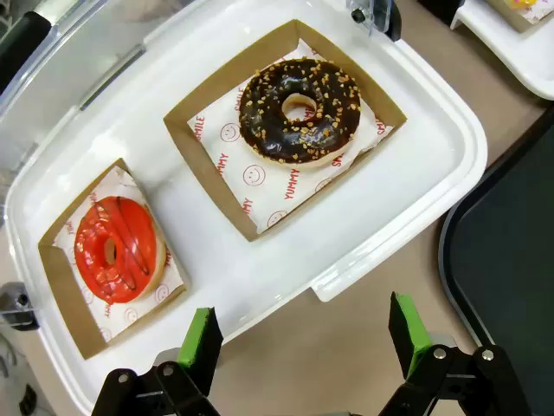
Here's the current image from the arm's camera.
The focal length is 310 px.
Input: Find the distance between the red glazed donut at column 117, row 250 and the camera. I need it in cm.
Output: 22.5 cm
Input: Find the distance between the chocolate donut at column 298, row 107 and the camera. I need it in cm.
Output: 23.6 cm
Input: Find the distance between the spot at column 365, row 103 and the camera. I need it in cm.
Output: 23.2 cm
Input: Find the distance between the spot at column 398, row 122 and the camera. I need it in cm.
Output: 21.4 cm
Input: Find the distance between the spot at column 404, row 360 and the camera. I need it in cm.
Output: 10.5 cm
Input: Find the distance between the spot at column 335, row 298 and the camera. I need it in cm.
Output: 23.1 cm
